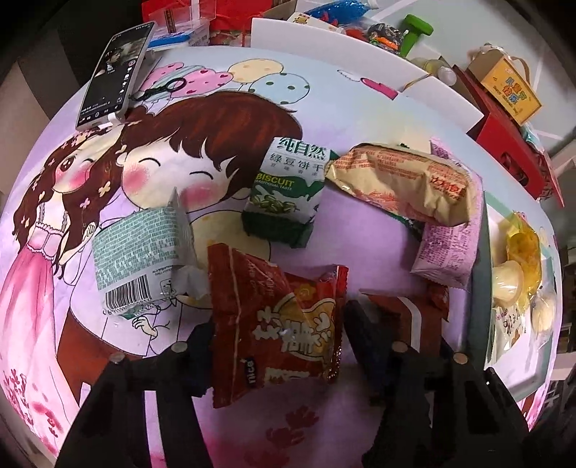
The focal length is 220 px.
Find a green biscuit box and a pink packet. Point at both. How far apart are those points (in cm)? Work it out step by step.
Green biscuit box: pixel (288, 187), depth ~ 12.4 cm
Pink packet: pixel (446, 248), depth ~ 11.6 cm
Difference across the image ~ 10.8 cm
Depth difference = 12.4 - 11.6 = 0.8 cm
Distance = sqrt(difference across the image**2 + depth difference**2) = sqrt(10.8**2 + 0.8**2) = 10.8 cm
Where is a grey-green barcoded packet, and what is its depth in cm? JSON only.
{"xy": [140, 252], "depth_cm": 9.7}
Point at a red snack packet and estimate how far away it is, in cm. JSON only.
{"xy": [274, 324], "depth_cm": 9.7}
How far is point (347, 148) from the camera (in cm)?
16.7
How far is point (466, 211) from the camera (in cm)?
7.5
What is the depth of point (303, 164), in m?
0.132
